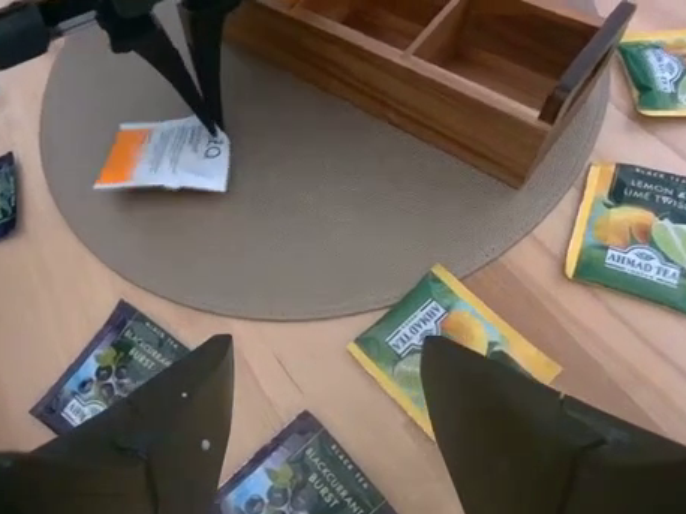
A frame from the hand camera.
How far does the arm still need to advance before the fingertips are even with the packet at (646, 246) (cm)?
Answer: About 13.4 cm
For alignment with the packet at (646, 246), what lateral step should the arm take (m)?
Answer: 0.167 m to the right
